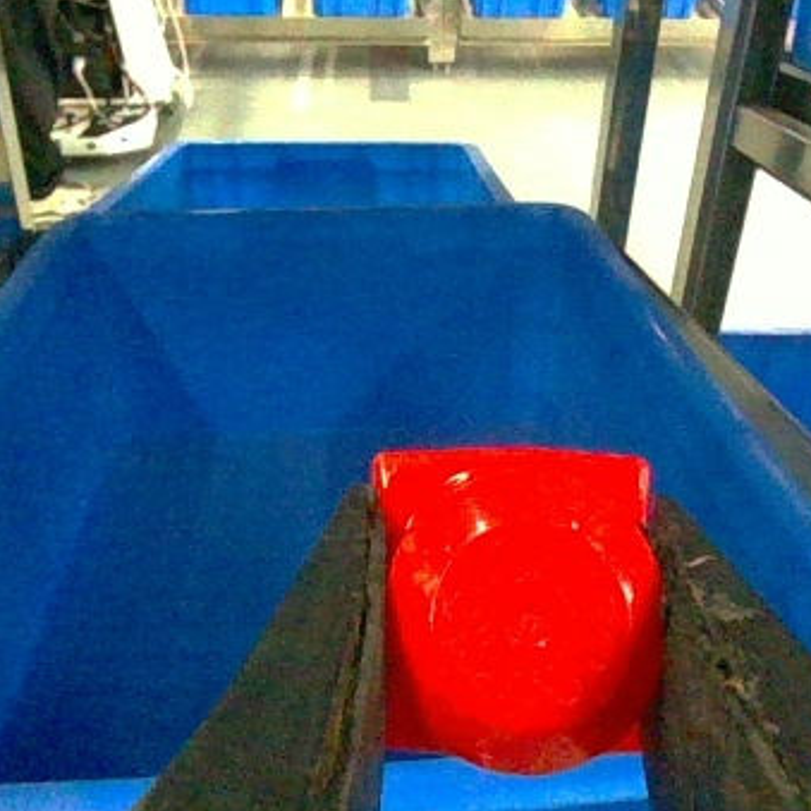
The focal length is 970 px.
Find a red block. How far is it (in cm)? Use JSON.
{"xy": [517, 616], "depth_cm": 8.3}
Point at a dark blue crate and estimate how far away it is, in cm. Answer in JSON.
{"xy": [116, 443], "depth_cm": 62.2}
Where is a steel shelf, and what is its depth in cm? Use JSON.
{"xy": [735, 149], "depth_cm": 99.7}
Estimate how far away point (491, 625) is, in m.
0.083
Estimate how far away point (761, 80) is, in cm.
96.4
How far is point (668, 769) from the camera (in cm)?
8.4
